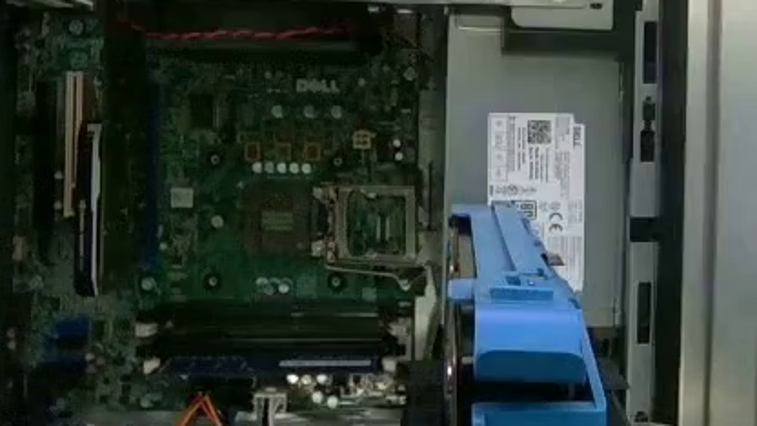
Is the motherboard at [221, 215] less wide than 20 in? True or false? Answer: True.
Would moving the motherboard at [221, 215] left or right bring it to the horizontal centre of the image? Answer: Right.
